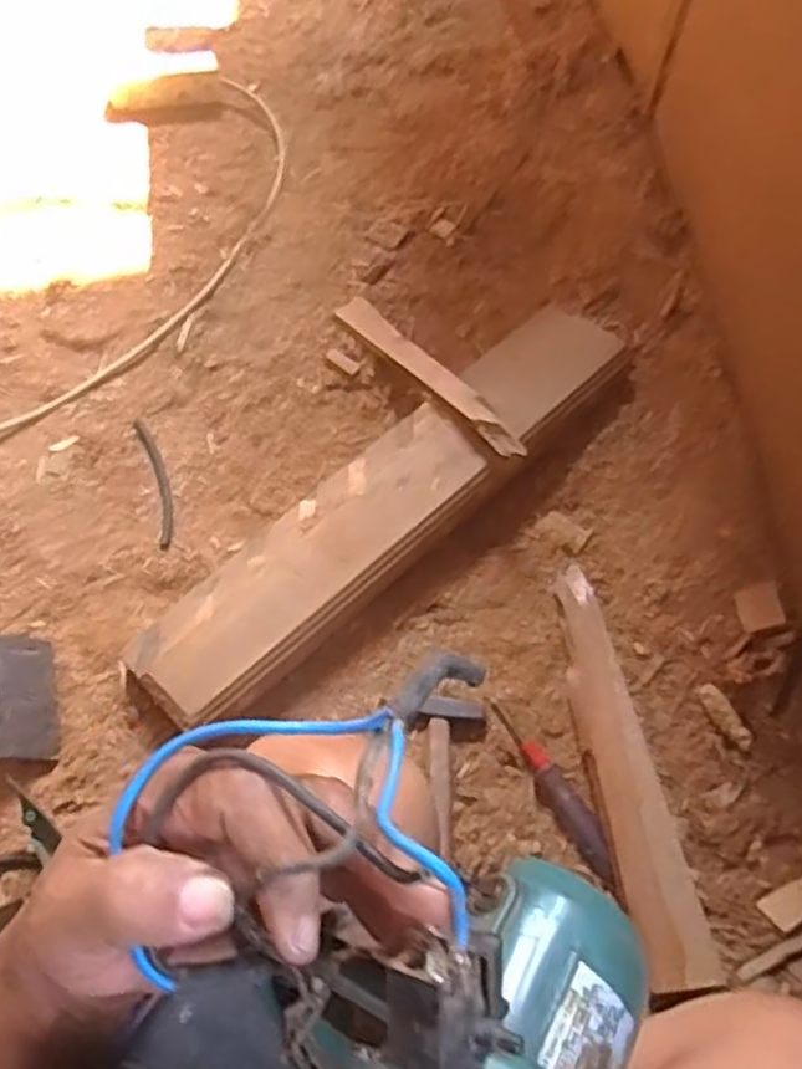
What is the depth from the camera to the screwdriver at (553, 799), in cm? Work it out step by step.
Edge pixels: (489, 701), (614, 875)
Actual span parallel to the image plane ~ 18.4 cm
Span in pixels = sqrt((614 - 489)**2 + (875 - 701)**2) = 214 px
Focal length ~ 880 px
Distance = focal length * actual span / span in pixels = 880 * 18.4 / 214 = 75.7 cm
